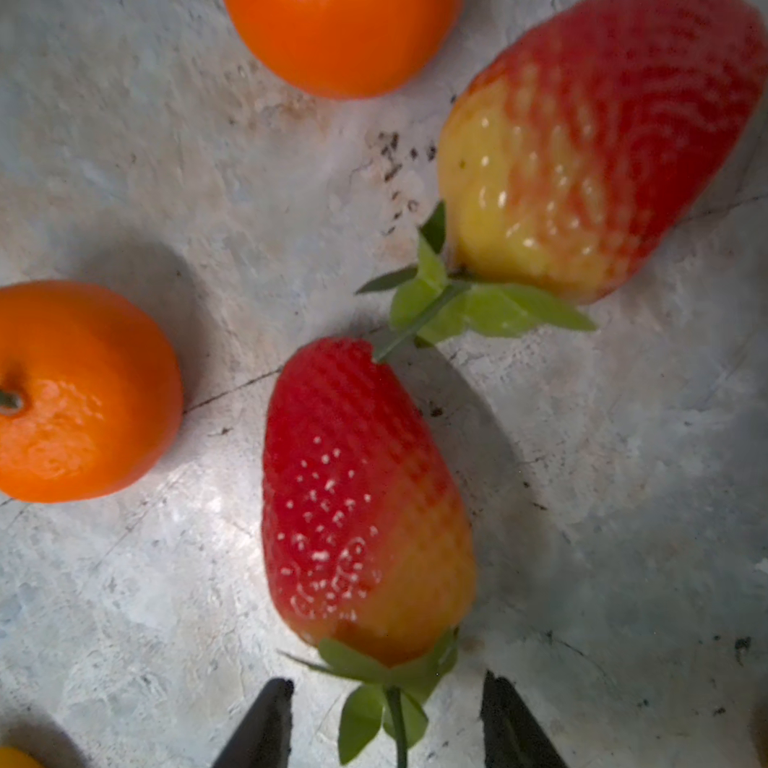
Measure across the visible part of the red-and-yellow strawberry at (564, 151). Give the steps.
Physical span ≈ 3.8 cm
Edges: (475, 78), (663, 234)
Span in pixels = sqrt((663 - 475)^2 + (234 - 78)^2) = 244 px
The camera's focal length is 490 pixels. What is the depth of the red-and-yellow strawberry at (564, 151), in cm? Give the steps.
Distance = focal length * physical span / span in pixels = 490 * 3.8 / 244 = 7.6 cm
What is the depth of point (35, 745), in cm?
12.9
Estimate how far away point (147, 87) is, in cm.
10.7
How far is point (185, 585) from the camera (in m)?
0.119
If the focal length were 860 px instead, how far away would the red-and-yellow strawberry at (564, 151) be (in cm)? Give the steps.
Distance = focal length * physical span / span in pixels = 860 * 3.8 / 244 = 13.4 cm
